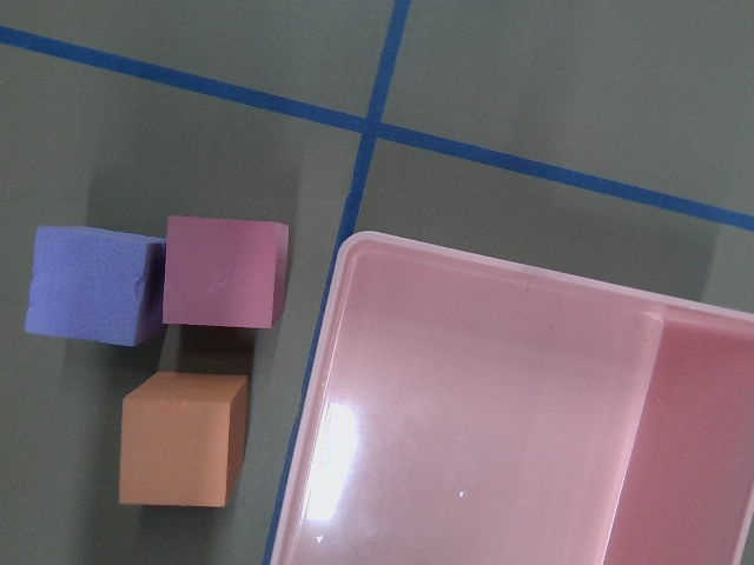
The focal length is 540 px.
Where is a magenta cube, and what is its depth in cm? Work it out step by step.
Position in the image: (226, 265)
Opposite edges: (223, 325), (228, 219)
Size in pixels = sqrt((228 - 223)**2 + (325 - 219)**2) = 106 px
True size ~ 5.8 cm
Distance from the camera = focal length * true size / size in pixels = 540 * 5.8 / 106 = 29.5 cm
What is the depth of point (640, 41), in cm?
36.1
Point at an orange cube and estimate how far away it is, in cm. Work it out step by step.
Position in the image: (184, 420)
Opposite edges: (181, 505), (186, 375)
Size in pixels = sqrt((186 - 181)**2 + (505 - 375)**2) = 130 px
True size ~ 7.8 cm
Distance from the camera = focal length * true size / size in pixels = 540 * 7.8 / 130 = 32.4 cm
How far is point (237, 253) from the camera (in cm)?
29.8
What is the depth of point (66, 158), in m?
0.343
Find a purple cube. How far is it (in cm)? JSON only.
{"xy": [98, 279], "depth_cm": 29.4}
